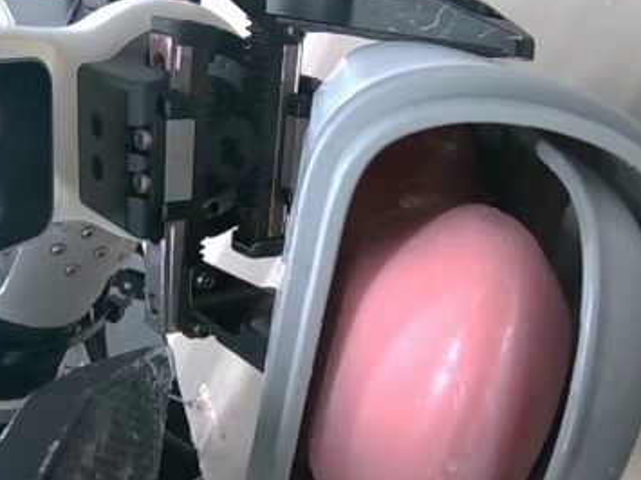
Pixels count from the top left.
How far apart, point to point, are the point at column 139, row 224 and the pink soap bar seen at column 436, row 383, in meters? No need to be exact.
0.12 meters

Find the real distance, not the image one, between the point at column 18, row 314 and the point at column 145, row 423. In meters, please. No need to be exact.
0.20 meters

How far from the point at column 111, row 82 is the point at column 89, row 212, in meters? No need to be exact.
0.04 meters

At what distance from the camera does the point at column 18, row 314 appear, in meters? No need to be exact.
0.26 meters

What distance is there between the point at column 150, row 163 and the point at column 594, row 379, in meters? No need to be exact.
0.12 meters

